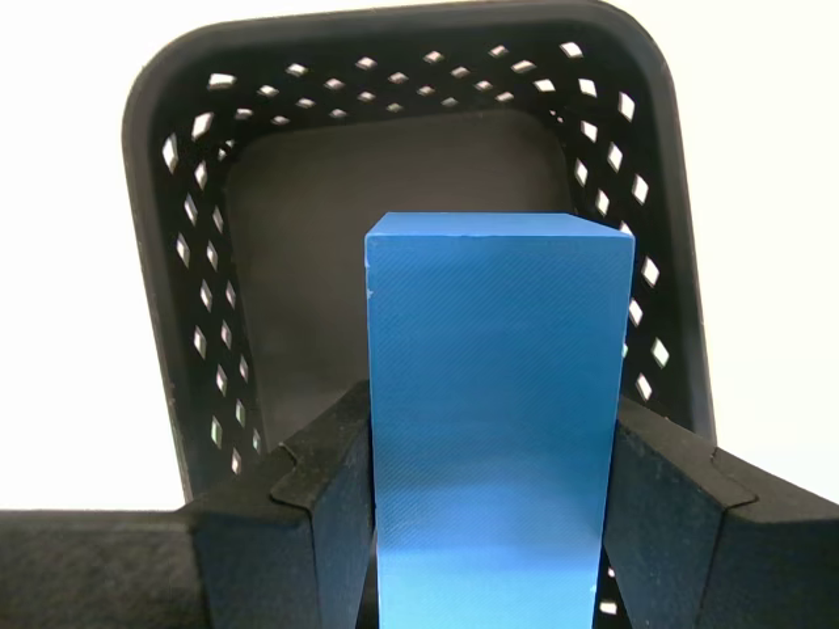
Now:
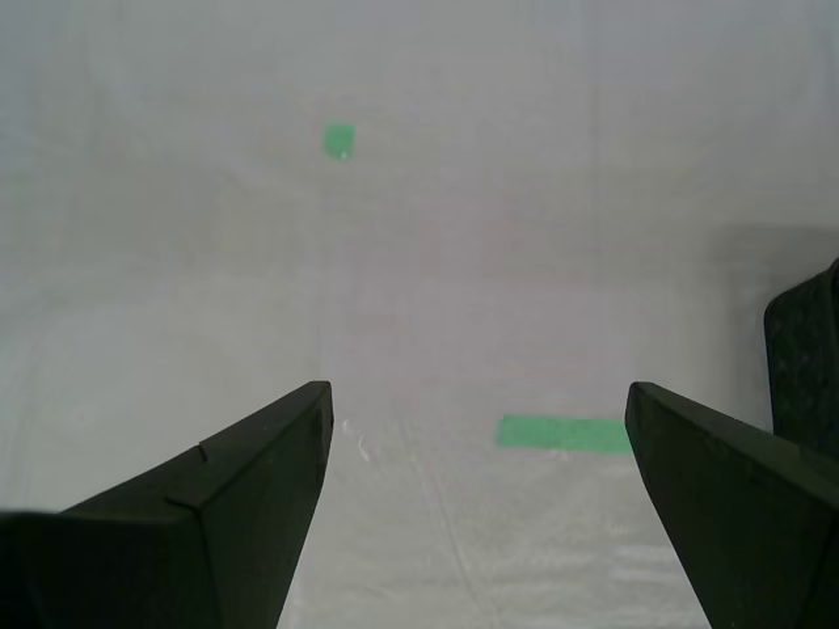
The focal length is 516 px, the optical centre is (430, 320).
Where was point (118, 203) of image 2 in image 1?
out of view
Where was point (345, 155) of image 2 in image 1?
out of view
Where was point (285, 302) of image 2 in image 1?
out of view
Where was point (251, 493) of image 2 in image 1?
on the gripper
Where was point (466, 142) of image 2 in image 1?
out of view
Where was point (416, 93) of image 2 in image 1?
out of view
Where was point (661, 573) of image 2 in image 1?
out of view
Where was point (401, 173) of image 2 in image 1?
out of view
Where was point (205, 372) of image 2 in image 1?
out of view
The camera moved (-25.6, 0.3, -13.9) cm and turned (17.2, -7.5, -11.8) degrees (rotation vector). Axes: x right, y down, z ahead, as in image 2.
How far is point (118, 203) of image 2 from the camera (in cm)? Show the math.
In image 1: out of view, so can't triangulate
Depth: about 33.2 cm
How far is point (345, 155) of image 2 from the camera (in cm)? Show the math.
In image 1: out of view, so can't triangulate
Depth: about 34.3 cm
